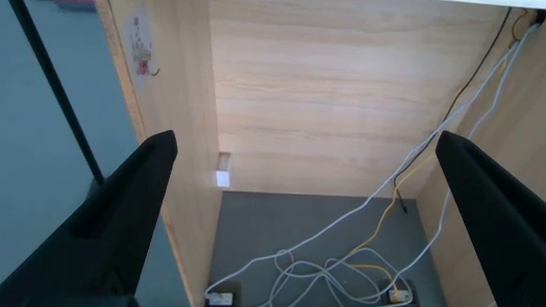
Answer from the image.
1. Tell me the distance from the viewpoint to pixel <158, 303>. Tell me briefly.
Around 1042 millimeters.
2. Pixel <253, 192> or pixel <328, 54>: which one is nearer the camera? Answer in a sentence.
It looks like pixel <328, 54> is nearer.
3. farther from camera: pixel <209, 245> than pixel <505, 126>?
yes
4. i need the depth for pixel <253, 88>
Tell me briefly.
About 1015 millimeters.
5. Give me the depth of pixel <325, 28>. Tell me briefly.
Roughly 885 millimeters.
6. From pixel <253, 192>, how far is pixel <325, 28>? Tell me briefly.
Estimated: 686 millimeters.
